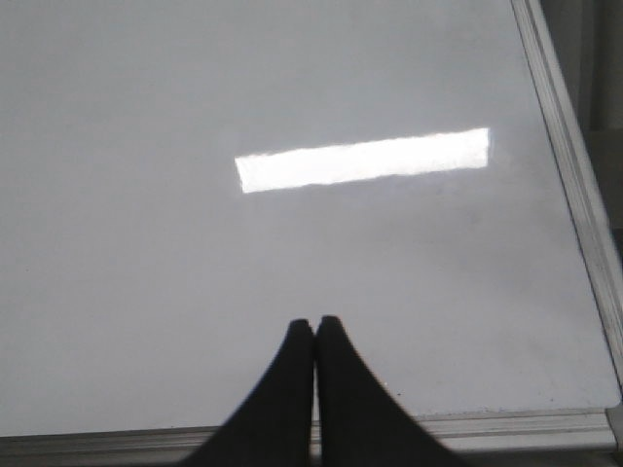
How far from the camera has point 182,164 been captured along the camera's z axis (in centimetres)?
33.3

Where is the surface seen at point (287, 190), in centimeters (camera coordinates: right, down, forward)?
(-1.9, -2.2, 31.9)

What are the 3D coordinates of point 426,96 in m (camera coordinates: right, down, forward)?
(0.078, -0.089, 0.334)

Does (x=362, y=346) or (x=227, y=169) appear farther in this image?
(x=227, y=169)

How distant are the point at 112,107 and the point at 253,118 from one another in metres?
0.107

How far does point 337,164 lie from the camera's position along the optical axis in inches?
12.70

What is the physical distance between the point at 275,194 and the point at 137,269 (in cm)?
10.1

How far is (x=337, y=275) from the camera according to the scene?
29.6 centimetres

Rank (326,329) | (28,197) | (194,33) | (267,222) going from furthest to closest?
(194,33) → (28,197) → (267,222) → (326,329)

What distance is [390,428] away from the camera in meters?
0.070

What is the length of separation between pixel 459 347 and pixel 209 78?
0.838ft

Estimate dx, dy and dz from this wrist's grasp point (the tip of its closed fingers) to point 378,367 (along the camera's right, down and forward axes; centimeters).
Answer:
(3.5, 5.1, 15.9)

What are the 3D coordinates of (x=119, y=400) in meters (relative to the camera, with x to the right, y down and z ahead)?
(-0.115, 0.103, 0.281)

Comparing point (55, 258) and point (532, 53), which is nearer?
point (55, 258)

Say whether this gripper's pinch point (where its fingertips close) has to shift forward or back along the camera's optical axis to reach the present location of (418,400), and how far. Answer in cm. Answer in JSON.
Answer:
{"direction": "forward", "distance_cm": 15.1}

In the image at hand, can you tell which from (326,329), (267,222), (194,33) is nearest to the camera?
(326,329)

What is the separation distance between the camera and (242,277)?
0.301m

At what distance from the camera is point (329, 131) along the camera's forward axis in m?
0.332

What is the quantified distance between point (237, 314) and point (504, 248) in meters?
0.169

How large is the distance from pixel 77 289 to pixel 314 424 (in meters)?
0.191

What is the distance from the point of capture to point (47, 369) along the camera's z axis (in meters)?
0.290

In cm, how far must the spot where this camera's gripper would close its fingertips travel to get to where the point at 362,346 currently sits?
17.0

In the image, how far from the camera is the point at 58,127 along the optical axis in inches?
13.85

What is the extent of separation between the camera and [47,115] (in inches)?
14.06

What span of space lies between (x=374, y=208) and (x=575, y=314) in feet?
0.431

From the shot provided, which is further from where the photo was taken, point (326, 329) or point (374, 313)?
point (374, 313)

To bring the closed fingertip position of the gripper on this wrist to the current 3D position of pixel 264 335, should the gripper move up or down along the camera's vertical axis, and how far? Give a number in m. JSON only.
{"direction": "down", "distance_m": 0.035}
